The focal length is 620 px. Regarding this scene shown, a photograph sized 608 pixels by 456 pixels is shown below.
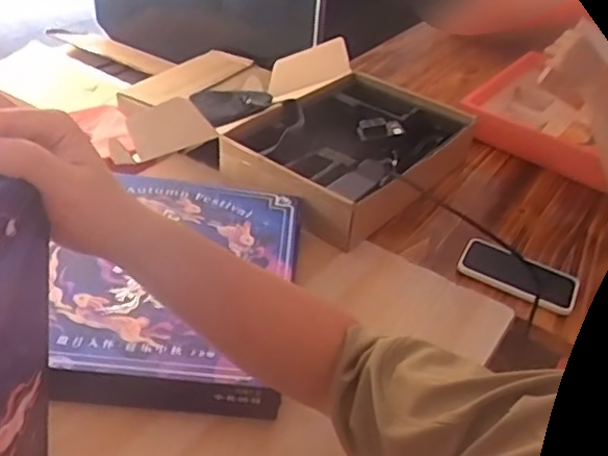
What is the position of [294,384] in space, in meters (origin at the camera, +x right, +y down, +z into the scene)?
(-0.008, 0.126, 0.499)

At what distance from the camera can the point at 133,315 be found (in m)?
0.650

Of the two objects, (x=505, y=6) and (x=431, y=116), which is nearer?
(x=431, y=116)

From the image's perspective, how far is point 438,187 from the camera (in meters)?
0.876

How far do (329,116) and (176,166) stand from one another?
259 mm

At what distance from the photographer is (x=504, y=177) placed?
0.918 metres

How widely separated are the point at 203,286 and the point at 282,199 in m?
0.379

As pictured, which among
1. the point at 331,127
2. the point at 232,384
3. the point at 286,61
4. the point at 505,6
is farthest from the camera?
the point at 505,6

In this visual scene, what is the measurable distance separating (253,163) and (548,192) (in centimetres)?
42.9

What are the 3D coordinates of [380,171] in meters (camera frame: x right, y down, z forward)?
(0.103, -0.077, 0.839)

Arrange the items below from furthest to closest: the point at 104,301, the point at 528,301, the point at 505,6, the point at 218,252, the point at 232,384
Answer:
the point at 505,6 → the point at 528,301 → the point at 104,301 → the point at 232,384 → the point at 218,252

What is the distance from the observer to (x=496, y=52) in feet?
3.682

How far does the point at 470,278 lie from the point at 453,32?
564 millimetres

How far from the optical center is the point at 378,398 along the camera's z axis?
0.440m

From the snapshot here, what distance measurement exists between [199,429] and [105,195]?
31.9 cm

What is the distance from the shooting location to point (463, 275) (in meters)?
0.777

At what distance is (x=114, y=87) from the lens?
6.675ft

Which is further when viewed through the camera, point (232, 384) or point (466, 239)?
point (466, 239)

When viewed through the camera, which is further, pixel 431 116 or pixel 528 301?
pixel 431 116

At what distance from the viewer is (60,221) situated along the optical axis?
0.374 meters

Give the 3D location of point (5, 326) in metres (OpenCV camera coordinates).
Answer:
(-0.187, 0.062, 0.391)

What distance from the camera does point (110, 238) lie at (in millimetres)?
399

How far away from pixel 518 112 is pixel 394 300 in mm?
425
